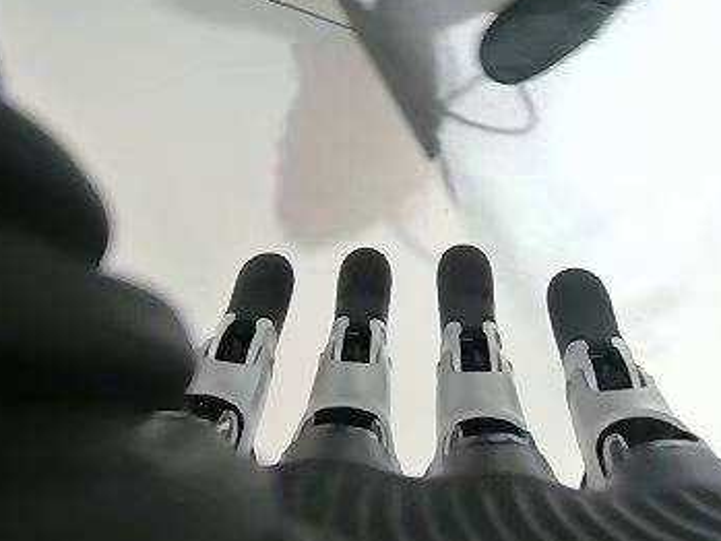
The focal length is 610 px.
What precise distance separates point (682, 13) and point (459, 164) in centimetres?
21.4

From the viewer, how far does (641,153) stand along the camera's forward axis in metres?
0.531

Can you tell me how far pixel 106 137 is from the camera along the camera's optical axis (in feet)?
0.532

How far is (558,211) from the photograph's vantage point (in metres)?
0.552

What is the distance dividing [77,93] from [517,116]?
0.449 meters

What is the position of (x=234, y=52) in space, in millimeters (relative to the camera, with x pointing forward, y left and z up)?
(254, 52, 90)

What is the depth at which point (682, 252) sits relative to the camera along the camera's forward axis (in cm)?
53.7

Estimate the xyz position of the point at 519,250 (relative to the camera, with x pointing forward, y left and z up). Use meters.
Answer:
(0.566, -0.147, 0.019)

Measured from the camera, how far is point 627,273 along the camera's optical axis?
21.58 inches

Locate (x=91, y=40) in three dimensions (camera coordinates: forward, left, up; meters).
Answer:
(0.174, 0.075, 0.065)

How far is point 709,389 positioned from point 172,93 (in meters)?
0.540

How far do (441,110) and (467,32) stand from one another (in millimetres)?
69

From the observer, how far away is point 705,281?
1.761 ft

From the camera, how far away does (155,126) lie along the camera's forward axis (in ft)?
0.603

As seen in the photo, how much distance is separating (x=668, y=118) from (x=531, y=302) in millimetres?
194

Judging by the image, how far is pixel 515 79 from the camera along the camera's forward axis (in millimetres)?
533

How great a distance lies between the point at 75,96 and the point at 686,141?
50.9 centimetres

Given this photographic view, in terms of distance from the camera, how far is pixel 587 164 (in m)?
0.540
